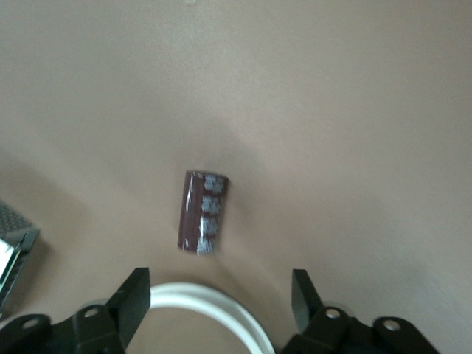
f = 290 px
Q1. The brown electrolytic capacitor: how wide? Answer in a sentence.
A1. The breadth of the brown electrolytic capacitor is about 2.9 centimetres.

Q2. Looking at this picture, how long is the brown electrolytic capacitor? Answer in a sentence.
A2. At full length, the brown electrolytic capacitor measures close to 6.1 centimetres.

